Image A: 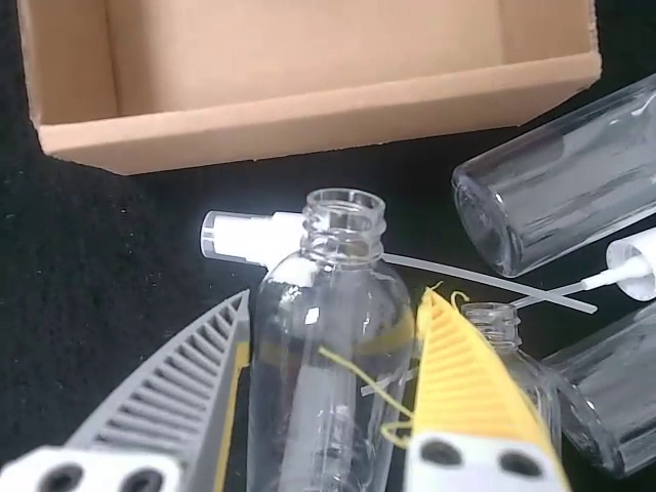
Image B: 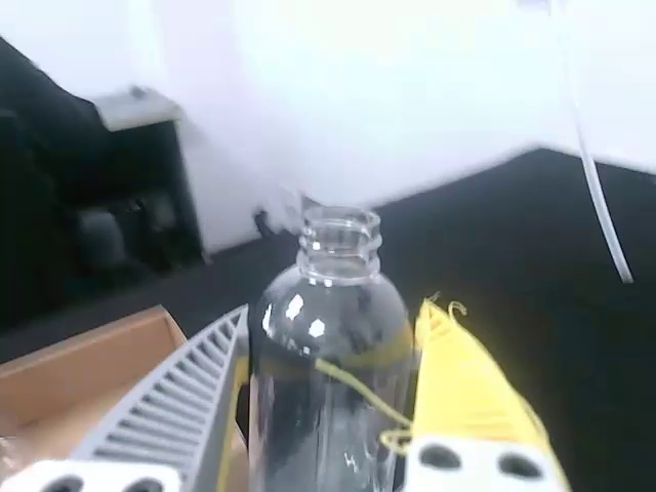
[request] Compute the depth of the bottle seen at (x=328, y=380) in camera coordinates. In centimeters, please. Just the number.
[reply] 11.1
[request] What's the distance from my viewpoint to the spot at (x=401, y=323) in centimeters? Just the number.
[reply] 11.8
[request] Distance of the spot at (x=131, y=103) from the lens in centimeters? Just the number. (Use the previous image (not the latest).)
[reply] 18.8
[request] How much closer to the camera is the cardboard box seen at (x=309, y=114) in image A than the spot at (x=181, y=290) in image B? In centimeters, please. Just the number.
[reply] 41.4
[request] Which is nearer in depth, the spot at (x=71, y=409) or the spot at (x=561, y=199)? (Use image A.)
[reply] spot at (x=561, y=199)
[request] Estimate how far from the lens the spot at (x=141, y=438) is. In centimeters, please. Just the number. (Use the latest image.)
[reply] 8.3
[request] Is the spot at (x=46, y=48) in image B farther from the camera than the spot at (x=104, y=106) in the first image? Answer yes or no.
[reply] Yes.
